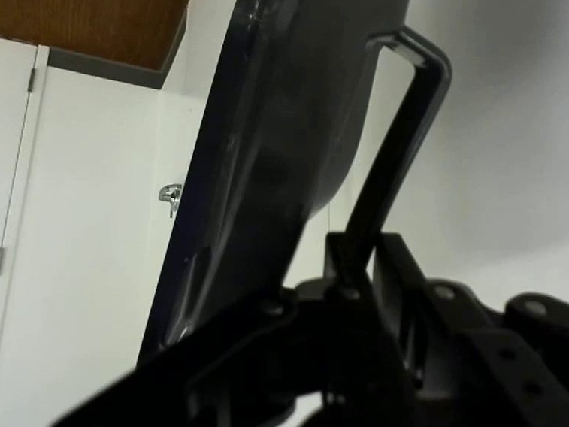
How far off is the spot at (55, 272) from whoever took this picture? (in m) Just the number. 2.50
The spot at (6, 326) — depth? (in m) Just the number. 2.34
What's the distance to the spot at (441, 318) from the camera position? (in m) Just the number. 0.12
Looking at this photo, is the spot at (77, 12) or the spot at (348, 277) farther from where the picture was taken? spot at (77, 12)
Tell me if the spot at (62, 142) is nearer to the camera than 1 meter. no
